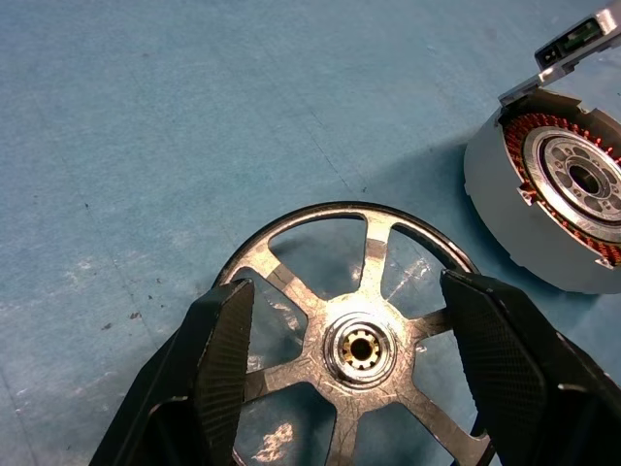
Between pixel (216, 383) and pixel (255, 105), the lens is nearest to pixel (216, 383).
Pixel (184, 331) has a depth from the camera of seventy-six millimetres.
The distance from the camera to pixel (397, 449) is one hundred fourteen millimetres.
